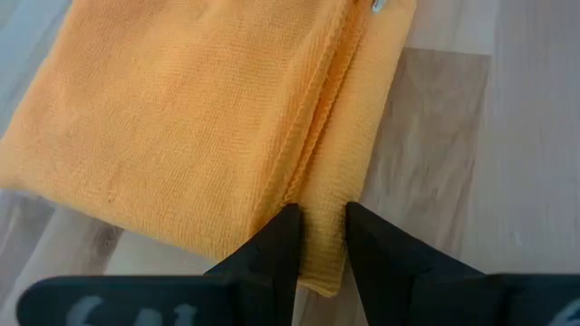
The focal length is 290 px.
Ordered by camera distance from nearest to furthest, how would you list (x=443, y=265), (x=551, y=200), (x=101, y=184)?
1. (x=443, y=265)
2. (x=551, y=200)
3. (x=101, y=184)

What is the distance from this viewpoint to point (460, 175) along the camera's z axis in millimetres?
106

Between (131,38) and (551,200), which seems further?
(131,38)

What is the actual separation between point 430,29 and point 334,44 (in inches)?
1.72

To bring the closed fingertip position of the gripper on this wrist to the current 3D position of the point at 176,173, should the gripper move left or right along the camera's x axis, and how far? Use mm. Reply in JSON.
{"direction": "left", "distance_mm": 57}

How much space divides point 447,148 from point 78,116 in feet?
0.529

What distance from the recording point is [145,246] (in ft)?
0.408

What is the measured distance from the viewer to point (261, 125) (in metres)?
0.118

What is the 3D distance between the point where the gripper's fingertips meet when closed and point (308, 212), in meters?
0.007

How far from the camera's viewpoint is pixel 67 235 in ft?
0.438

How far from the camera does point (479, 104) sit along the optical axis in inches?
4.40

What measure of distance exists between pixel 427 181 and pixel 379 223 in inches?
1.36

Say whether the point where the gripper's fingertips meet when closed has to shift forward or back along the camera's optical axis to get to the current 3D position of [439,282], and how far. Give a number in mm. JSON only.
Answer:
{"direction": "back", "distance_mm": 61}

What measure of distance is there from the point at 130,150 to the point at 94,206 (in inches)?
1.05

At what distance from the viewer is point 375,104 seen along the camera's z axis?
114 mm

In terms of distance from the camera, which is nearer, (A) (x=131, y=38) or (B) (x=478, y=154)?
(B) (x=478, y=154)

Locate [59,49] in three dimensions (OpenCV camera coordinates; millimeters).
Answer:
(-117, -59, 146)

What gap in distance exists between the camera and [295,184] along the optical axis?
0.110 m

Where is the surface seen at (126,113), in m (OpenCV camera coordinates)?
(-0.076, -0.024, 0.133)

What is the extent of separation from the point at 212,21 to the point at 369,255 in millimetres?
123

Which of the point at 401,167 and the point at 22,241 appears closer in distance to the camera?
the point at 401,167

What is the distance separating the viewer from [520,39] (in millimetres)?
115

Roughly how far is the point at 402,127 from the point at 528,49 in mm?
58

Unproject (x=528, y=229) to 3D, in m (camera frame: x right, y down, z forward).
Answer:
(0.078, 0.021, 0.096)

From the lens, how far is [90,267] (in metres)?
0.127

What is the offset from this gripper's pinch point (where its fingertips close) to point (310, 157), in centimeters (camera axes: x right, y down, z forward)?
(-0.3, -2.2, 0.3)

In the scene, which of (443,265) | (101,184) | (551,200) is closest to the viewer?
(443,265)
